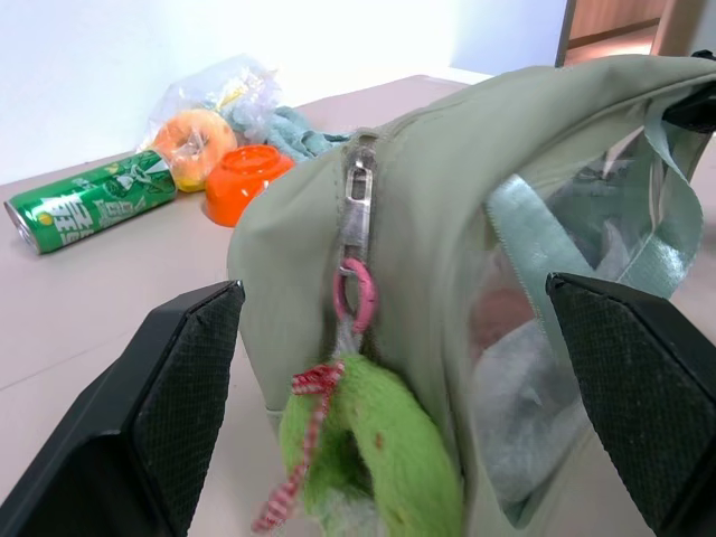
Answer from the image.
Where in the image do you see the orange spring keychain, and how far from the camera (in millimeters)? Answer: I don't see the orange spring keychain anywhere in the frame.
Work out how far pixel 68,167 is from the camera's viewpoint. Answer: approx. 561 mm
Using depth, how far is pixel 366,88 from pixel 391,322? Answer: approx. 770 mm
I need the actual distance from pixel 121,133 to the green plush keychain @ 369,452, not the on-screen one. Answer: approx. 612 mm
